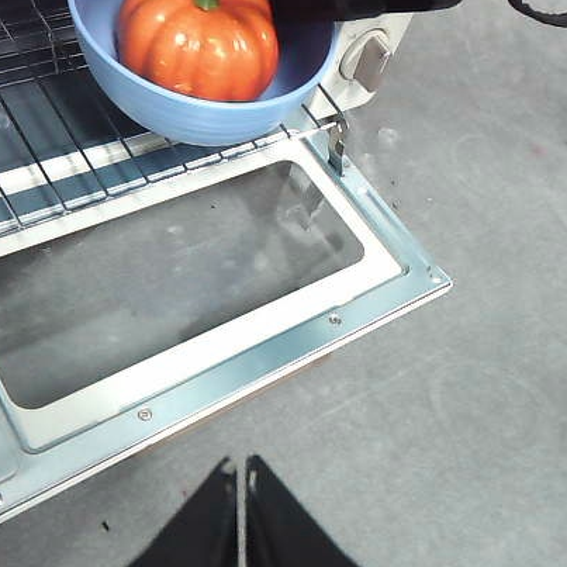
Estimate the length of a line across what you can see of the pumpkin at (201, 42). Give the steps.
Physical span ≈ 7.8 cm
Opposite edges: (117, 42), (277, 42)
Span in pixels = 277 − 117 = 160 px
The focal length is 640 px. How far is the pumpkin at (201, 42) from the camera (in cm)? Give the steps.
Distance = focal length × physical span ÷ span in pixels = 640 × 7.8 ÷ 160 = 31.2 cm
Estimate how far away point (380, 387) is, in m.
0.397
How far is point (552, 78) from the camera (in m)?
0.596
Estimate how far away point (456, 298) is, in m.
0.444
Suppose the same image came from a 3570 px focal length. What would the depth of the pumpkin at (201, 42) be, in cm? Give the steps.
Distance = focal length × physical span ÷ span in pixels = 3570 × 7.8 ÷ 160 = 174.0 cm
